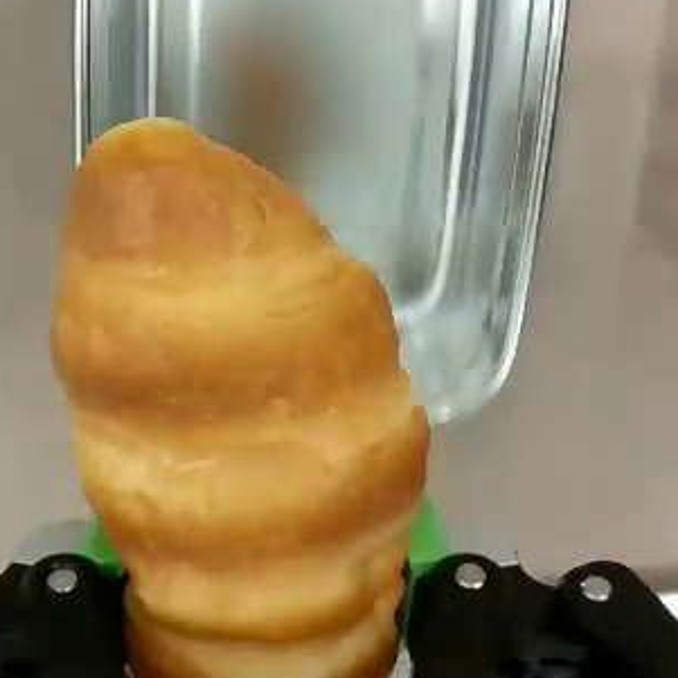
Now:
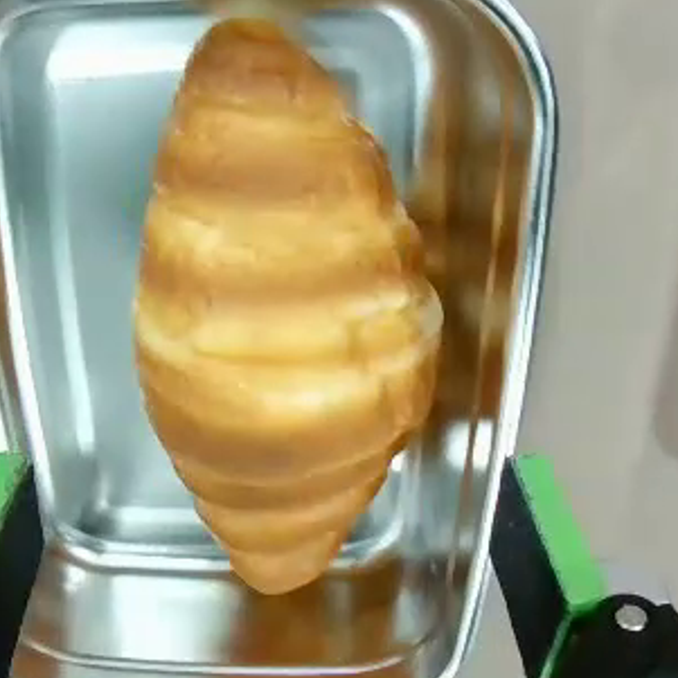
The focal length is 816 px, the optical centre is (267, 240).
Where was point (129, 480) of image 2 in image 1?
hidden
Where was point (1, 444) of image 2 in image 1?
hidden
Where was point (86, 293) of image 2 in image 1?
[208, 65]
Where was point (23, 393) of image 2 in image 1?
hidden
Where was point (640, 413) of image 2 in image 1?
[628, 202]
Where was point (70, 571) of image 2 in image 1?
hidden
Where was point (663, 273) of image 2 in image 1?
[641, 83]
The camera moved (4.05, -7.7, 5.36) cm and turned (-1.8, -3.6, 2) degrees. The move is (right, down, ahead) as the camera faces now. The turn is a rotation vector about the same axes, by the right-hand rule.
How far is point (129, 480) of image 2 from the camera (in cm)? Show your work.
Same point in image 1: hidden, so can't triangulate
Depth ≈ 22.3 cm
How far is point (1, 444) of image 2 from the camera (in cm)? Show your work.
Same point in image 1: hidden, so can't triangulate
Depth ≈ 19.8 cm
